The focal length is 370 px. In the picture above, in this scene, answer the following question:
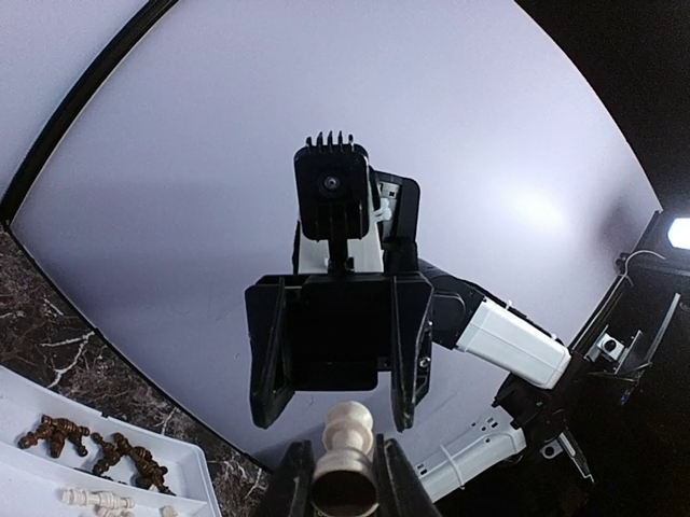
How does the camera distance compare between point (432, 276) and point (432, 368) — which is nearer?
point (432, 276)

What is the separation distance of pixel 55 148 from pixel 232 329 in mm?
472

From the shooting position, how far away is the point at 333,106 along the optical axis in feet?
1.813

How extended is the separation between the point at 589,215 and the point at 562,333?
235mm

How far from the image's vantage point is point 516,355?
0.334 meters

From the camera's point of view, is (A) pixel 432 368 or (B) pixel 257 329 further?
(A) pixel 432 368

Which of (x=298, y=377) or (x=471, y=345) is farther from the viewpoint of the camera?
(x=471, y=345)

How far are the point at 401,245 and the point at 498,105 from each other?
442mm

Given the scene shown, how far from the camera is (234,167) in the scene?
554 millimetres

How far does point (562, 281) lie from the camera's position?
0.609 m

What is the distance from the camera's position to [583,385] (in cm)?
35.9

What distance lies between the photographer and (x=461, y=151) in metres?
0.569

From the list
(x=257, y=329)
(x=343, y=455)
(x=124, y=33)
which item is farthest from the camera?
(x=124, y=33)

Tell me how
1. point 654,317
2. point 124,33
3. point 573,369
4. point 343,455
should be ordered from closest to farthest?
point 343,455
point 573,369
point 124,33
point 654,317

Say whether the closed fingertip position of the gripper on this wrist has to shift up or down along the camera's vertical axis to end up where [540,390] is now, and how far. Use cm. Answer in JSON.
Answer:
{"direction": "down", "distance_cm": 9.8}

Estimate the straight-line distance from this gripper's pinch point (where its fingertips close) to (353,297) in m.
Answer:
0.104

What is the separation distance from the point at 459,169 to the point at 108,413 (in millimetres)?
630

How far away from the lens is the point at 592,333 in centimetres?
60.5

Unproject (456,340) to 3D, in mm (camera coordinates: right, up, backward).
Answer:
(107, -71, -310)

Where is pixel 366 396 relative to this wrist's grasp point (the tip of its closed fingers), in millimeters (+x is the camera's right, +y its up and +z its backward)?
(50, -181, -513)

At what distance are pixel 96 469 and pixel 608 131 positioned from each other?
0.976m

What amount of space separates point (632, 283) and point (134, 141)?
3.172ft

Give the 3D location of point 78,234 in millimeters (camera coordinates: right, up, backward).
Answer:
(-451, 45, -540)

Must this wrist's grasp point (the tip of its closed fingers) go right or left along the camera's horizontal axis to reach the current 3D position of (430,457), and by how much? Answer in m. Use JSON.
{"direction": "right", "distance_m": 0.118}

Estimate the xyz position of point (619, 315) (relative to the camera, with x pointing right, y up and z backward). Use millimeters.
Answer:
(576, -112, -593)

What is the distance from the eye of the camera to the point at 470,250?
589mm

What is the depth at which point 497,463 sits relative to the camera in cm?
39.5
